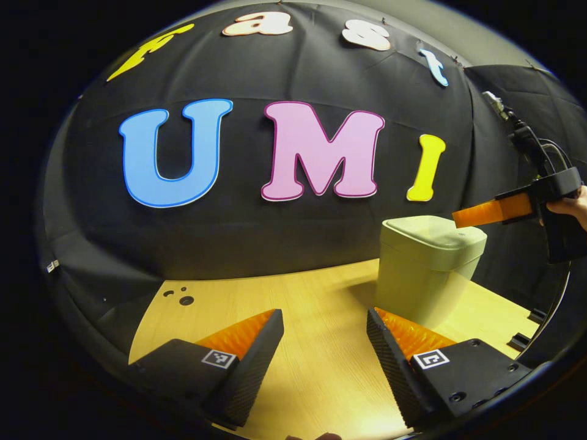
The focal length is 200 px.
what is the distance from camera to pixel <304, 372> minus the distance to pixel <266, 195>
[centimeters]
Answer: roughly -23.2 cm
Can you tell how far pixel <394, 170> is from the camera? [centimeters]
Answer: roughly 55.5 cm
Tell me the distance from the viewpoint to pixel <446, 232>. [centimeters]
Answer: roughly 29.6 cm
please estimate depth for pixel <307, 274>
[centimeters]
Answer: roughly 66.4 cm
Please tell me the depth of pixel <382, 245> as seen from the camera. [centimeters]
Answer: roughly 40.4 cm
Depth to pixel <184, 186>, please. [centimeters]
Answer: roughly 43.7 cm
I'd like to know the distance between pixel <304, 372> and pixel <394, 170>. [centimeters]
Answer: roughly 67.5 cm
